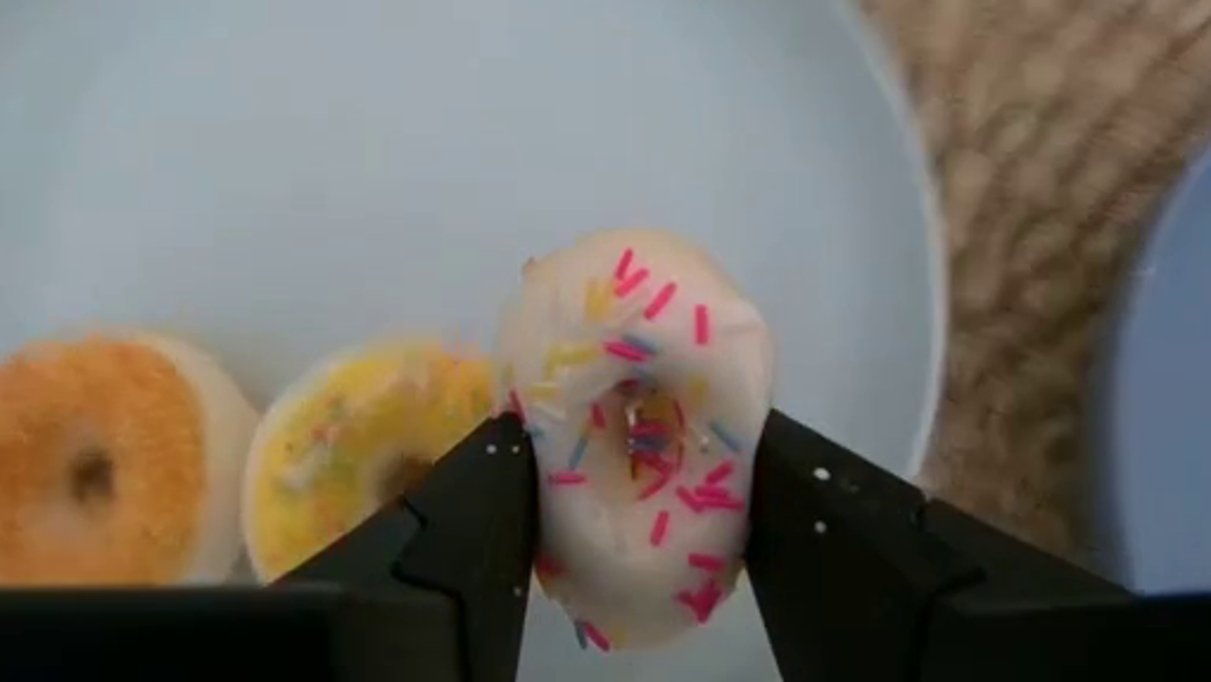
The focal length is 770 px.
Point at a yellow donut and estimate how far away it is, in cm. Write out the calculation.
Position in the image: (362, 469)
Edge pixels: (242, 513), (472, 349)
Apparent size = √((472 - 242)² + (513 - 349)²) = 282 px
True size ≈ 4.0 cm
Distance from the camera = focal length · true size / apparent size = 770 · 4.0 / 282 = 10.9 cm
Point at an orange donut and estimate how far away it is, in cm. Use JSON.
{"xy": [79, 459], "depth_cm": 10.7}
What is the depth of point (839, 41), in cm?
14.1
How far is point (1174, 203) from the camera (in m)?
0.13
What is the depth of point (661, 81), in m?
0.15
